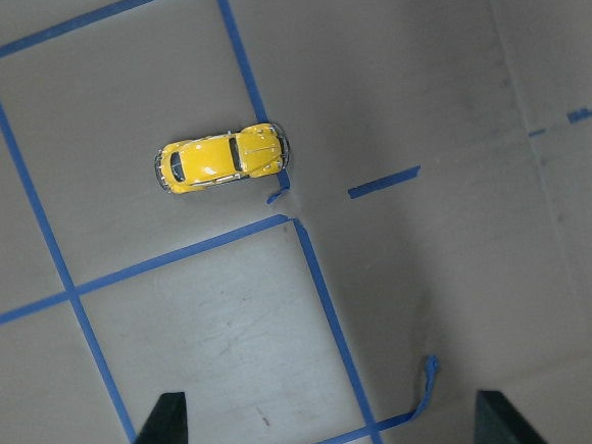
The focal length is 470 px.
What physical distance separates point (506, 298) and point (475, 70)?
0.23m

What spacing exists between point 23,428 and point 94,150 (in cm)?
30.6

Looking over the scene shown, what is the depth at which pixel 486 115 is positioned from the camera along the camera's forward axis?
18.06 inches

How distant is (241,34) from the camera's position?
1.496 ft

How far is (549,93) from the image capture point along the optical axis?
1.494ft

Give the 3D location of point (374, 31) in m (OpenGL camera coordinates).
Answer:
(0.075, 0.183, -0.453)

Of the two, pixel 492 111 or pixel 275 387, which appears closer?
pixel 492 111

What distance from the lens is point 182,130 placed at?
468mm

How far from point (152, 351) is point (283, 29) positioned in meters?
0.35

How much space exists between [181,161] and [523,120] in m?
0.33

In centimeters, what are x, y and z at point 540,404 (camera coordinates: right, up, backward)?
(25.5, -19.0, -48.8)

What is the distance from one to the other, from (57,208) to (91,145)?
73mm

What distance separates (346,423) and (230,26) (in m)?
0.42

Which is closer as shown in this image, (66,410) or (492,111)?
(492,111)

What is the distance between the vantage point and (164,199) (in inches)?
18.69

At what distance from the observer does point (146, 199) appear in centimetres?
47.5

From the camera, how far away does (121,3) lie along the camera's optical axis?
454mm

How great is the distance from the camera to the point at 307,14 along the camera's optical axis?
453 millimetres

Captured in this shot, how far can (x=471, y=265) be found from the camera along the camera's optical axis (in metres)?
0.47

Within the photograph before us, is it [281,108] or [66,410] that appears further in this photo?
[66,410]

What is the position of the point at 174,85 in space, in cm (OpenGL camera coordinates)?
(-11.9, 13.4, -46.3)
